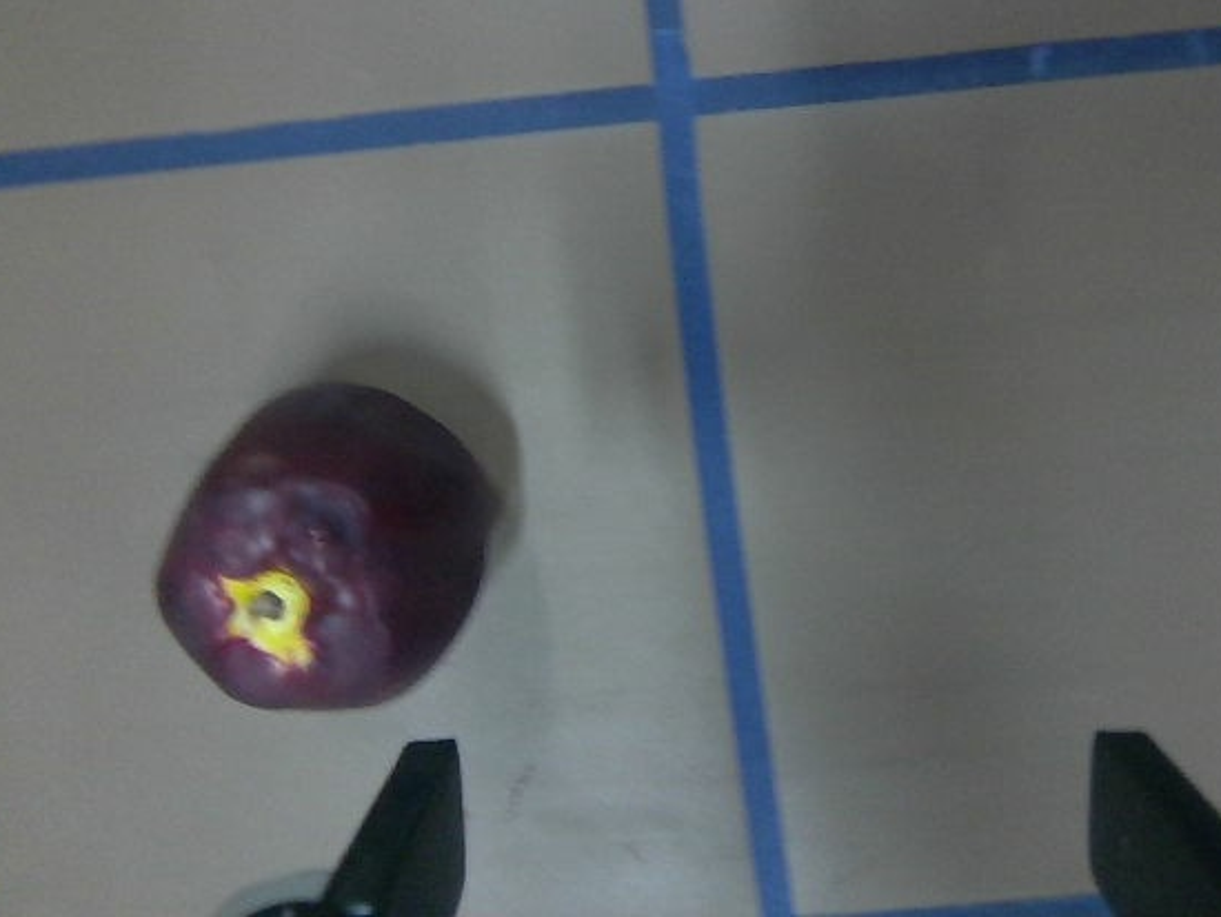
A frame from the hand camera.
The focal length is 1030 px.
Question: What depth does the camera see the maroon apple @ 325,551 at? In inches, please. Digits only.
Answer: 9.2

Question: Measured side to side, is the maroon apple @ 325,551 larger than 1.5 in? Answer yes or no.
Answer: Yes.

